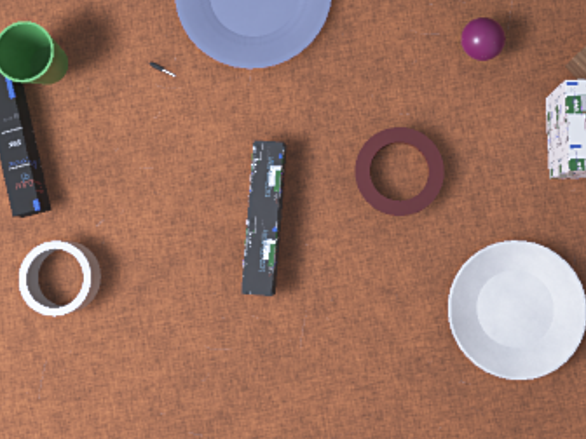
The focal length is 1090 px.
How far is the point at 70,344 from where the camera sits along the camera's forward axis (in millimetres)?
1461

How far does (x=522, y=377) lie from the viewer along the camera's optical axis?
1381mm

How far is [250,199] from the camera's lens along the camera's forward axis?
1397 millimetres

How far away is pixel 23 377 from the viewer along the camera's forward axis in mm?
1466

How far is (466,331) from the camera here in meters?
1.398

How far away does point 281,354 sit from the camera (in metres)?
1.435

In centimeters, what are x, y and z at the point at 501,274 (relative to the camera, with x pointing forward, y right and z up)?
(140.6, 26.7, -7.0)

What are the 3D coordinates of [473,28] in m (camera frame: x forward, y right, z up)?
(1.368, 0.230, 0.243)

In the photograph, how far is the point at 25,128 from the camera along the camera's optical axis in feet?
4.715

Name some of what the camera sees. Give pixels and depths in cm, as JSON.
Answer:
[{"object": "box", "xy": [585, 129], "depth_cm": 123.7}, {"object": "plate", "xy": [517, 310], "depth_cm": 140.4}]

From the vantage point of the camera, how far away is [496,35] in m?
1.363
